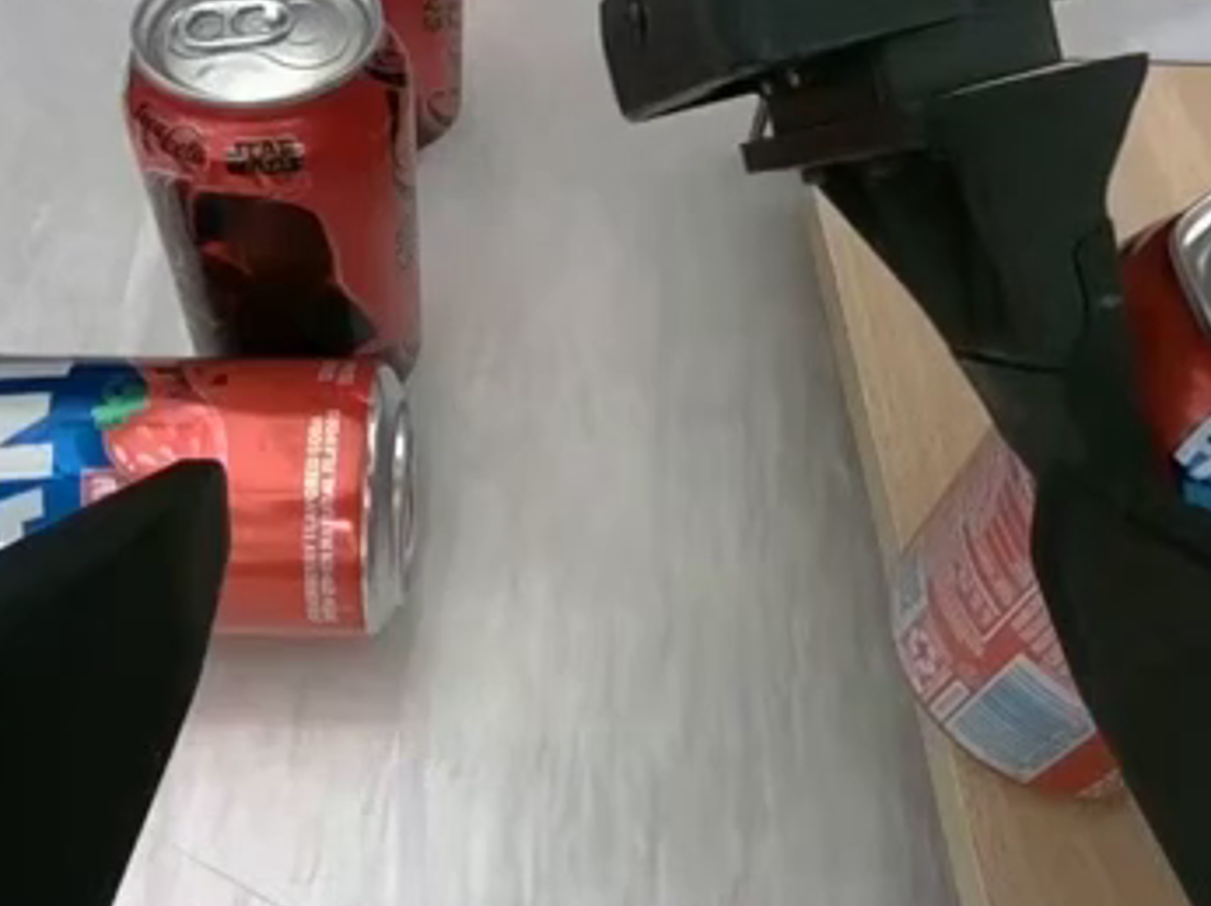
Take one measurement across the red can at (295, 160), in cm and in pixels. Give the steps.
True size: about 6.0 cm
Edge pixels: (140, 167), (412, 155)
Size in pixels = sqrt((412 - 140)^2 + (167 - 155)^2) = 272 px
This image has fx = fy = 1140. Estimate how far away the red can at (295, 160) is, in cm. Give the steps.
Distance from the camera = focal length * true size / size in pixels = 1140 * 6.0 / 272 = 25.1 cm
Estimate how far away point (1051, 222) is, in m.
0.14
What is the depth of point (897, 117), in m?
0.14
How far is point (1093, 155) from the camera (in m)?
0.14
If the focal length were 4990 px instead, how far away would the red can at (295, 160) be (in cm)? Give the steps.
Distance from the camera = focal length * true size / size in pixels = 4990 * 6.0 / 272 = 110.1 cm
